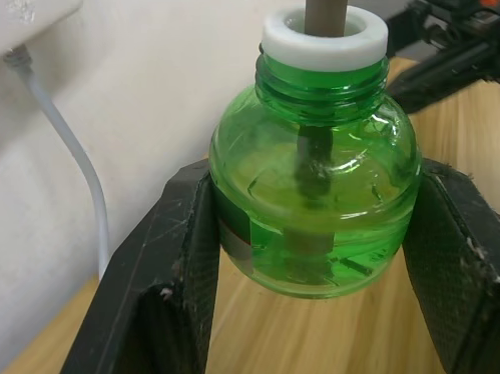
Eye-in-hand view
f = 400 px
Prompt: If fog creeps into the image from the top edge, which of the bottle seen at (314, 155) or the white cap seen at (361, 48) is swallowed first?
A) the bottle
B) the white cap
Response: B

Prompt: From the viewpoint of someone looking back toward the camera, is the white cap seen at (361, 48) on their left or right?
A) left
B) right
Response: A

